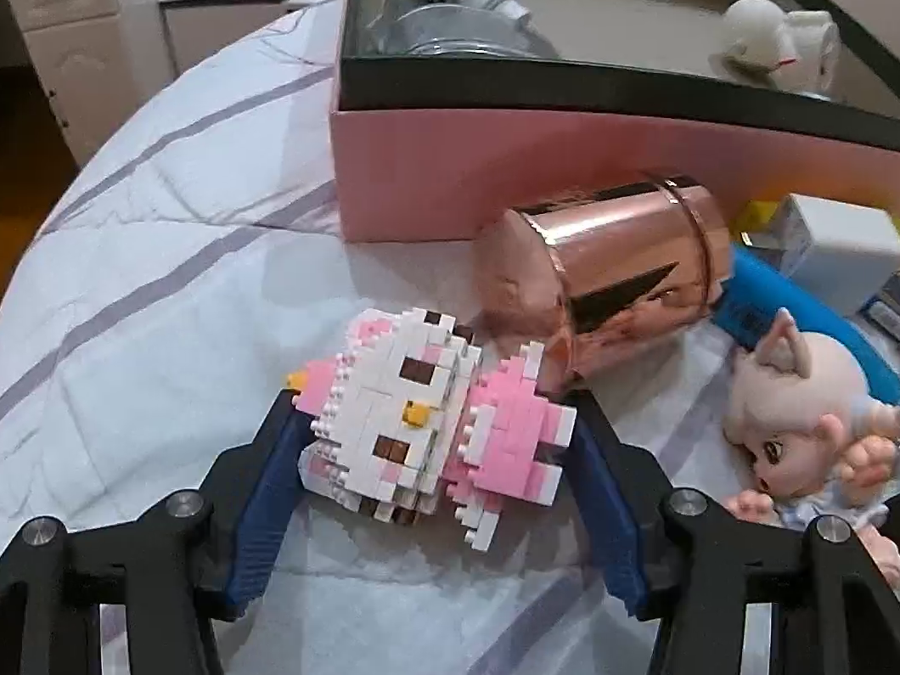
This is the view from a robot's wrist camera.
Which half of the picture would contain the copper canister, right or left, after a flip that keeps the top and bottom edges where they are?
Left
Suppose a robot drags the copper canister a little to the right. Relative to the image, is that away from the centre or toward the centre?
Away from the centre
